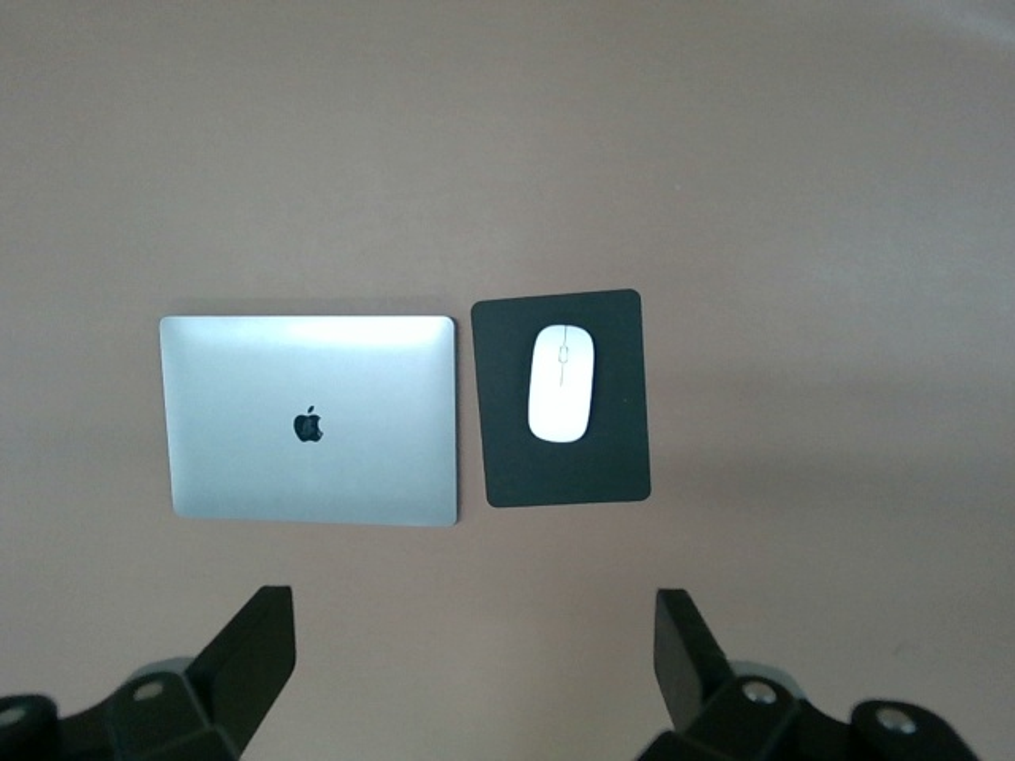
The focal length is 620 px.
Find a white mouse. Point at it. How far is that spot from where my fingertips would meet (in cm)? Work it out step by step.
Where the fingertips would meet: at (473, 619), depth ≈ 16.4 cm
White mouse: at (562, 352), depth ≈ 58.0 cm
Forward = object depth − fingertip depth = 58.0 − 16.4 = 41.6 cm
Right of the fingertips ≈ 5.7 cm
Down from the fingertips ≈ -9.5 cm
Total distance = √(forward² + right² + down²) = √(41.6² + 5.7² + (-9.5)²) = 43.0 cm
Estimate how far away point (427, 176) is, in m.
0.585
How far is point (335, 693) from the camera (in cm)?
66.0
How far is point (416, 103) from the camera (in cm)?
57.8
